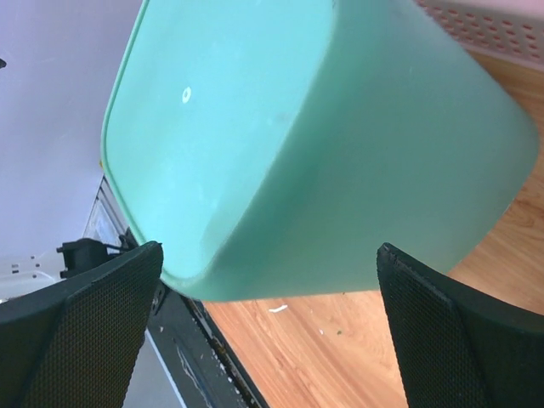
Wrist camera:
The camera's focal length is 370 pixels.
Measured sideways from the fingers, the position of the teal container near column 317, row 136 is 1.9 cm to the right.
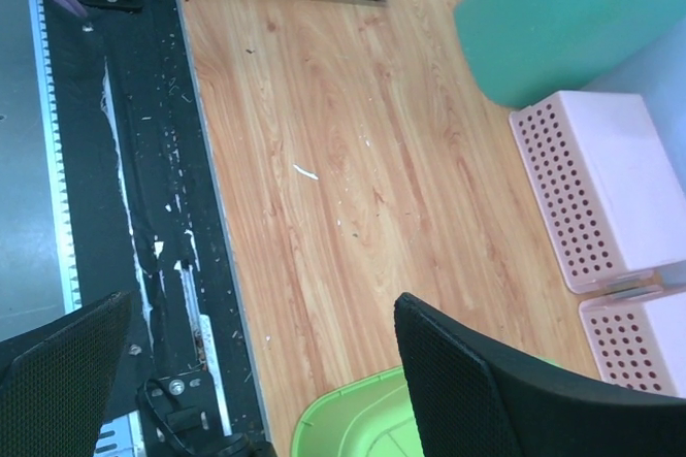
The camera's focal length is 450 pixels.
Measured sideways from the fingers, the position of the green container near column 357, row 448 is 7.4 cm to the right.
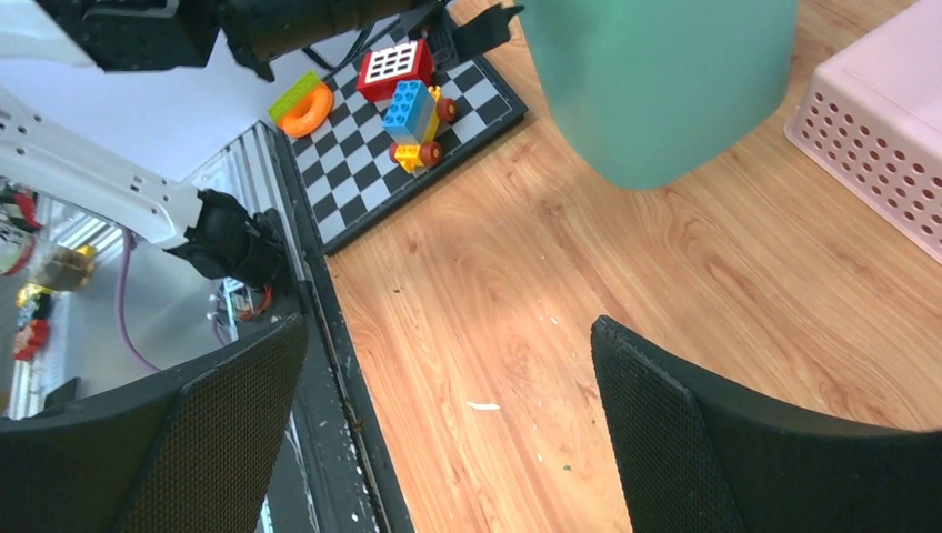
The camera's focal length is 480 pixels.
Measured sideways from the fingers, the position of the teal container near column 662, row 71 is 15.4 cm to the right.
